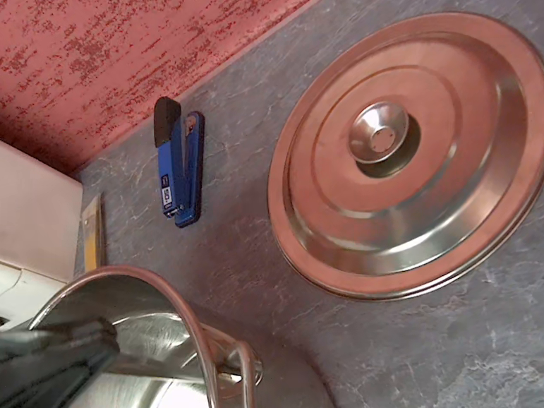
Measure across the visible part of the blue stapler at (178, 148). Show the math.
Real size: about 14.9 cm
Endpoints: (178, 103), (178, 226)
Size in pixels = 226 - 103 = 123 px
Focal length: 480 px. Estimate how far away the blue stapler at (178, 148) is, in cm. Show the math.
Depth = focal length * real size / size in pixels = 480 * 14.9 / 123 = 58.1 cm
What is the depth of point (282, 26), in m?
0.591
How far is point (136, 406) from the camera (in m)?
0.491
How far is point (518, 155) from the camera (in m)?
0.359
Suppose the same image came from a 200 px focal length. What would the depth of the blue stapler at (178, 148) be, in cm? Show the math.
Depth = focal length * real size / size in pixels = 200 * 14.9 / 123 = 24.2 cm
